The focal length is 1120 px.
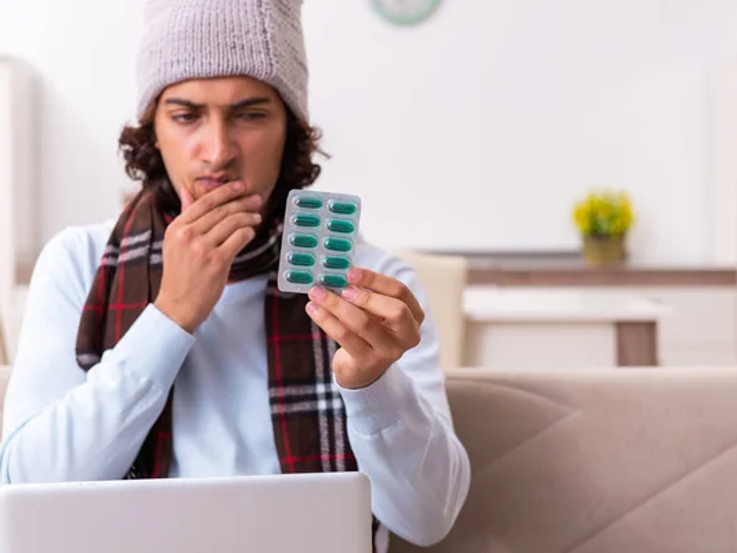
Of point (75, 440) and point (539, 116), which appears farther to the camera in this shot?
point (539, 116)

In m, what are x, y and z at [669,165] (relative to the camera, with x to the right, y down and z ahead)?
(1.24, -0.46, 4.62)

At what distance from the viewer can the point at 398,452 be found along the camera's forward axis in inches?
42.5

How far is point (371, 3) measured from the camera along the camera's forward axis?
4.58 metres

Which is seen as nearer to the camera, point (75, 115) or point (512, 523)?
point (512, 523)

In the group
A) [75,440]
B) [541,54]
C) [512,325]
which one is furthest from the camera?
[541,54]

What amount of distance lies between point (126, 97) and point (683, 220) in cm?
235

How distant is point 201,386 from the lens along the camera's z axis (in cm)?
120

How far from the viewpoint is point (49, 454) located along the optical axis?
111 centimetres

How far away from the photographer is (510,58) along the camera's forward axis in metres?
4.60

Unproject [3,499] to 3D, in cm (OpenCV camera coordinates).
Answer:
(-22, 13, 67)

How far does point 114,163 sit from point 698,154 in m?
2.41

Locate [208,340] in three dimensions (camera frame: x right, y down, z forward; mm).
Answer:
(-175, 70, 1228)

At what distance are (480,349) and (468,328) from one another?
56mm

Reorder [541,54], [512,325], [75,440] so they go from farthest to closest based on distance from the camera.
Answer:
[541,54] → [512,325] → [75,440]

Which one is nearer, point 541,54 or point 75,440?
point 75,440

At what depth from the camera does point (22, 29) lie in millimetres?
4623

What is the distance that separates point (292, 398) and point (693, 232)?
376 centimetres

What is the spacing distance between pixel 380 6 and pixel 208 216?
360 centimetres

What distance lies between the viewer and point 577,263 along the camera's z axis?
14.8 feet

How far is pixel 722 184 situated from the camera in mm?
4474

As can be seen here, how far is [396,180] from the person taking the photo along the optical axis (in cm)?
462

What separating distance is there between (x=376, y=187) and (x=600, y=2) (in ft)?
3.89
